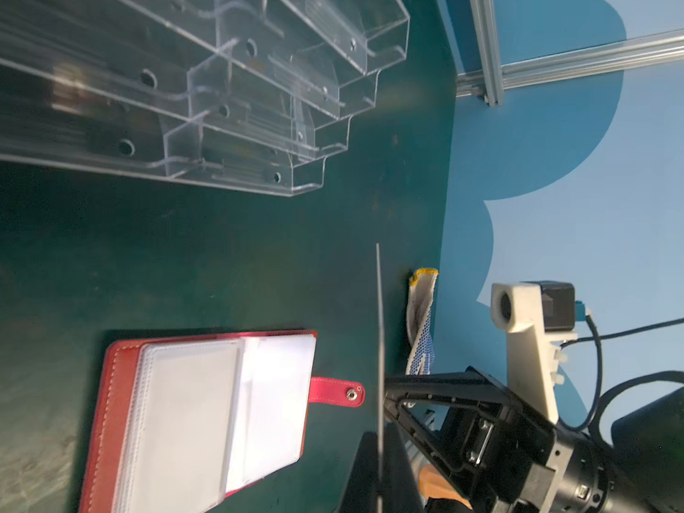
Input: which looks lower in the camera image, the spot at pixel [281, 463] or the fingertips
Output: the spot at pixel [281, 463]
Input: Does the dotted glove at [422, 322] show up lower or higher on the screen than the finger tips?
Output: higher
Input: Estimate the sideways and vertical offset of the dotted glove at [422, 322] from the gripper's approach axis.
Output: right by 6.7 cm, then down by 20.9 cm
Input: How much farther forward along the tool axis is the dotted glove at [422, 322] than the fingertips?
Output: 30.7 cm
